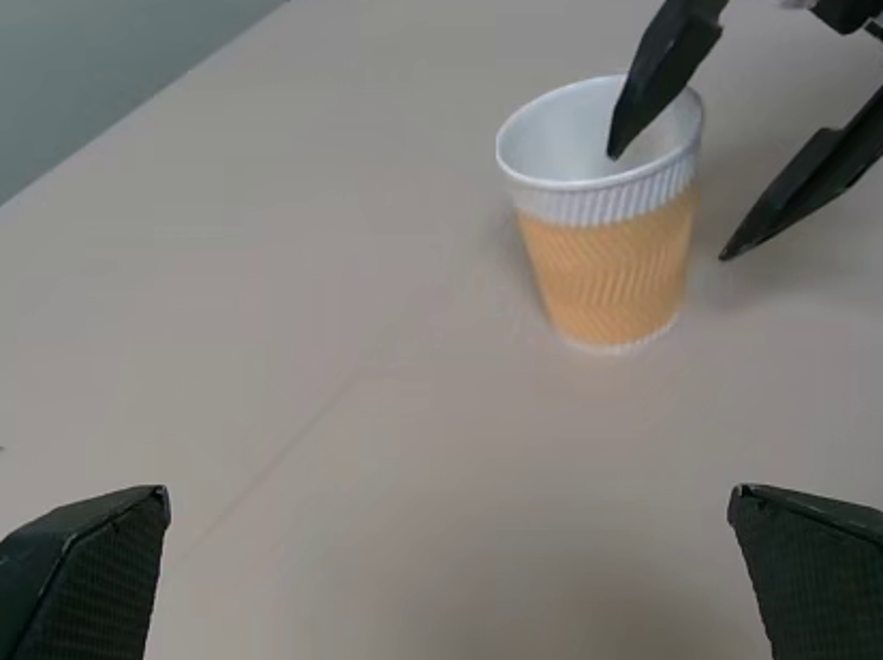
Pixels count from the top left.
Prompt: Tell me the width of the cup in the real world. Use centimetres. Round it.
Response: About 6 cm, judging by the image.

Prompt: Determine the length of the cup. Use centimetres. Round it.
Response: About 10 cm.

